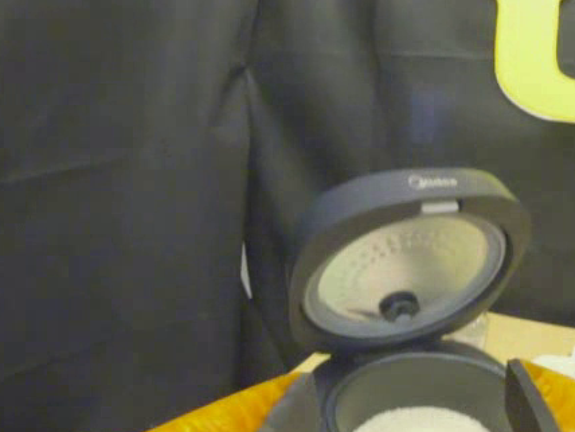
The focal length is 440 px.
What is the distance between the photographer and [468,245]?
41.1 cm

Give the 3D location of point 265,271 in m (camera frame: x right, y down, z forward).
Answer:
(-0.066, 0.170, 1.176)

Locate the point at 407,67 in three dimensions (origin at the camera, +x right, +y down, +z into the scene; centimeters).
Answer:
(23.9, -35.0, 81.6)

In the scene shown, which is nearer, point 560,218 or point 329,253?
point 329,253

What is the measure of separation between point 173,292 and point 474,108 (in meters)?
0.796

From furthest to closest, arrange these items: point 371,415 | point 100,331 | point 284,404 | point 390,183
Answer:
point 100,331
point 371,415
point 390,183
point 284,404

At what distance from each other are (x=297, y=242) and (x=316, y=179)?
0.676 m

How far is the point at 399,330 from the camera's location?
481mm

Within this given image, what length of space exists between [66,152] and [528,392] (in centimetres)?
82.3

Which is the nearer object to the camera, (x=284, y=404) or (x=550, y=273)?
(x=284, y=404)

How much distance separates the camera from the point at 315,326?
44.8 centimetres

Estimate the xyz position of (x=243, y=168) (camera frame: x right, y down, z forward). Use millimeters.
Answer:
(-109, -126, 1041)

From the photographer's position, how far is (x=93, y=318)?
82.7 centimetres

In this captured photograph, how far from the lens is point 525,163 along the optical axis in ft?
2.357

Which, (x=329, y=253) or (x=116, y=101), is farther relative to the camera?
(x=116, y=101)

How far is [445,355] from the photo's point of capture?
481 mm

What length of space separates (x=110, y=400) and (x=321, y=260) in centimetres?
81.6

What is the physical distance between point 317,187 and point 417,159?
0.268 m

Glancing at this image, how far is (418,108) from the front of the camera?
825 millimetres

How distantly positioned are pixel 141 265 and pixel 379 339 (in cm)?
59.4

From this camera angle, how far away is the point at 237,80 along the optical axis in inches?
38.74

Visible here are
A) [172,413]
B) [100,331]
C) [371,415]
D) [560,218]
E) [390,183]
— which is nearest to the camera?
[390,183]

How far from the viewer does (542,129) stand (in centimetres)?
68.3
